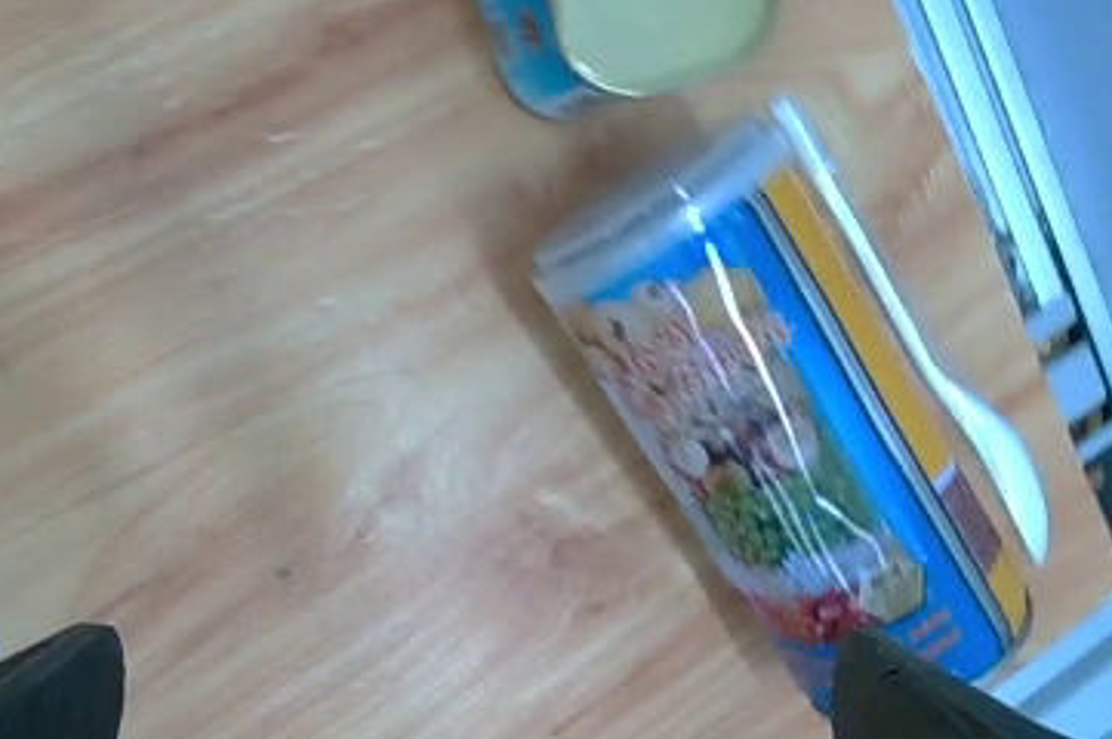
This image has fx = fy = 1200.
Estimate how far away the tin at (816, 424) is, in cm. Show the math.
True size ≈ 6.2 cm
Edges: (685, 507), (909, 366)
Apparent size = √((909 − 685)² + (507 − 366)²) = 265 px
Distance from the camera = focal length × true size ÷ apparent size = 1200 × 6.2 ÷ 265 = 28.1 cm
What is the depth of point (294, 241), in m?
0.292
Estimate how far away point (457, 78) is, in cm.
29.9
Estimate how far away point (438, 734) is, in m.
0.320
